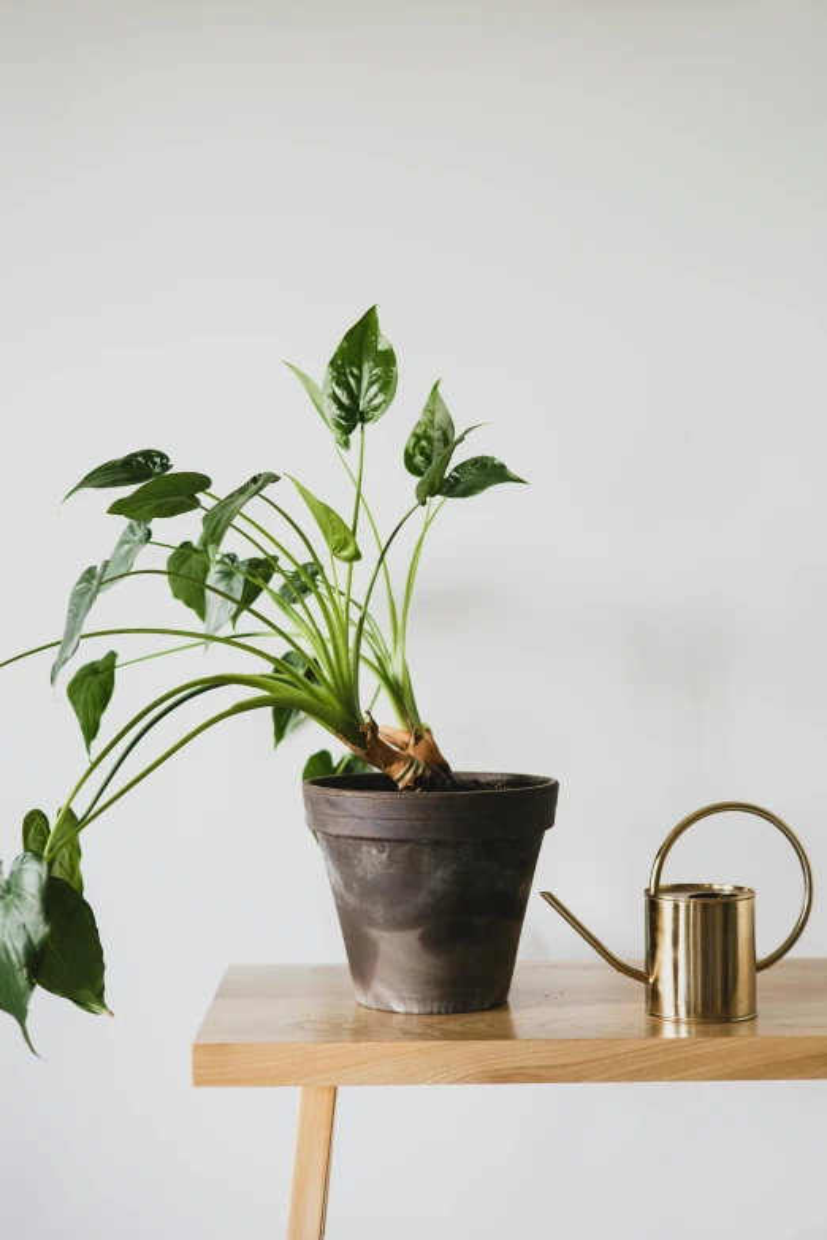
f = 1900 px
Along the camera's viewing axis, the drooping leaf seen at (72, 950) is one hundred fifty-five centimetres out.
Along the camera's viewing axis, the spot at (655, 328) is two hundred nine centimetres out.
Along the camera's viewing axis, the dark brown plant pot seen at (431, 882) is one hundred sixty-seven centimetres out.
